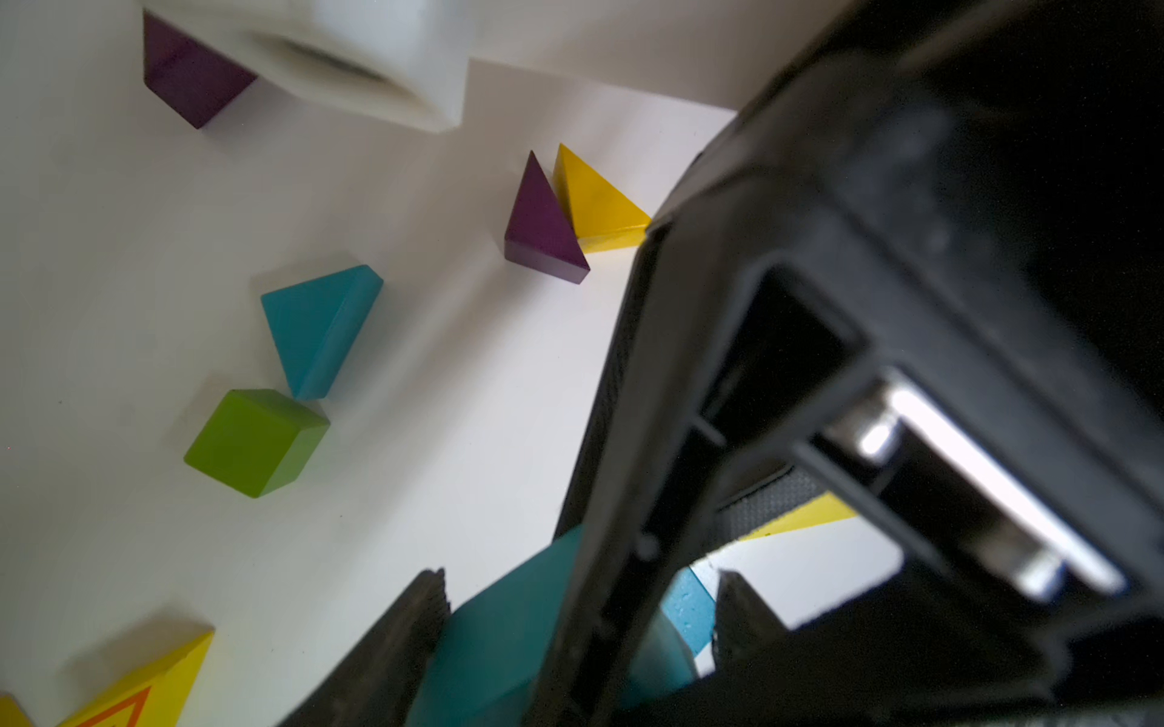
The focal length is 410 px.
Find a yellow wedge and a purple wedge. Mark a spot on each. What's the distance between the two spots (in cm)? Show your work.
Yellow wedge: pixel (598, 201), depth ≈ 19.4 cm
Purple wedge: pixel (542, 220), depth ≈ 18.8 cm
Gap across the image ≈ 2.8 cm
Depth gap = 19.4 - 18.8 = 0.6 cm
Distance = sqrt(gap across the image^2 + depth gap^2) = sqrt(2.8^2 + 0.6^2) = 2.9 cm
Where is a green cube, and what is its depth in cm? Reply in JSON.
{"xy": [255, 441], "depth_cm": 15.8}
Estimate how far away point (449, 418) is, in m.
0.201
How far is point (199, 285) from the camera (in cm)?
18.3
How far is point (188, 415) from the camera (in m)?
0.180
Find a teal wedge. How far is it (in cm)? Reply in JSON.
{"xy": [317, 328], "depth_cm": 16.5}
